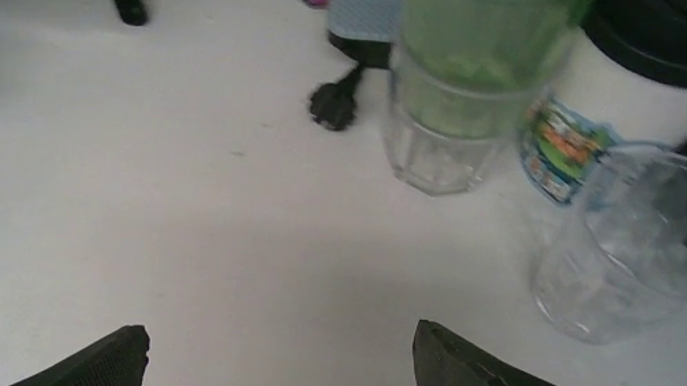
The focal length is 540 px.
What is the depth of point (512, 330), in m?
0.280
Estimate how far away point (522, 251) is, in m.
0.301
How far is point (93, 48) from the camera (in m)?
0.386
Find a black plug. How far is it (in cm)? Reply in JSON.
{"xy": [333, 102], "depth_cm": 32.7}
